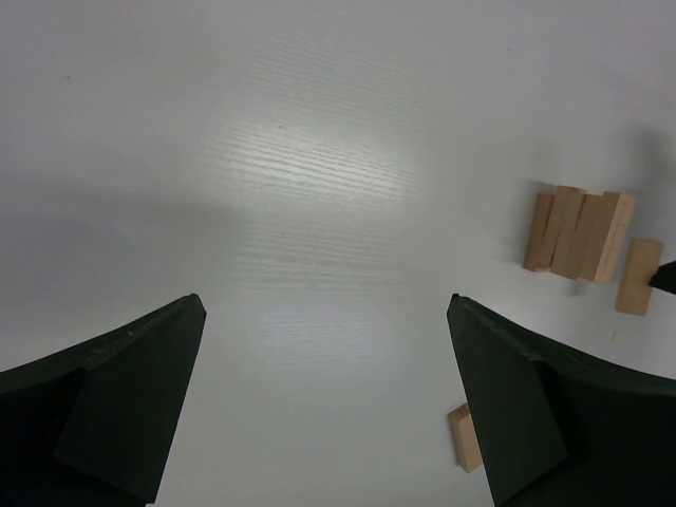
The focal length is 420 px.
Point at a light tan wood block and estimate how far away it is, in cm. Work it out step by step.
Pixel: (576, 195)
Opposite edges: (554, 273), (578, 188)
Size in the image = sqrt((578 - 554)^2 + (273 - 188)^2) = 88 px
Real size ≈ 7.7 cm
Depth = focal length * real size / size in the image = 420 * 7.7 / 88 = 36.8 cm
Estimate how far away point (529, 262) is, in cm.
39.5
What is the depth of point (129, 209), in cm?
24.2
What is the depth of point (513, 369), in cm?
9.5
